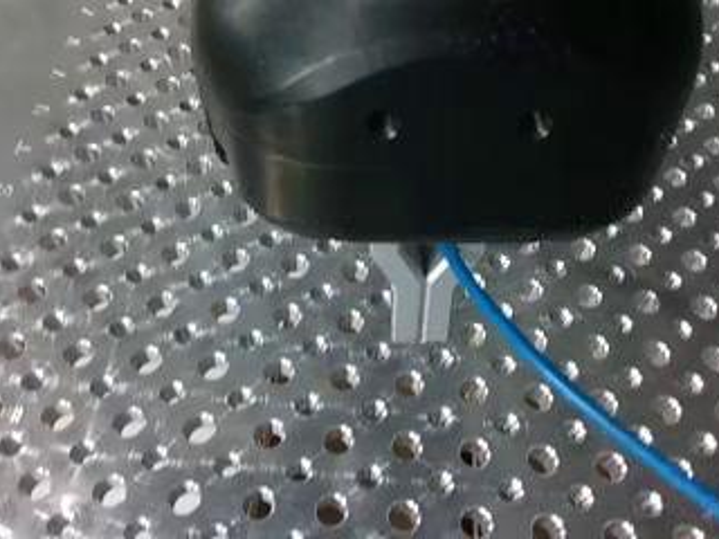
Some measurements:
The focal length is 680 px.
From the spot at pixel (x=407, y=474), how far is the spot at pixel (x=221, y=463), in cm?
5 centimeters.

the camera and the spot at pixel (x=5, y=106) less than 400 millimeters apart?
Yes.

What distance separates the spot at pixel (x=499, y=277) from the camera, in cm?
23 centimeters.

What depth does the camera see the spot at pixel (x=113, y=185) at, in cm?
25 centimeters.

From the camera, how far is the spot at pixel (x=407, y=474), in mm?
194 millimeters.

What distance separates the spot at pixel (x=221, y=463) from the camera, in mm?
193 millimeters.

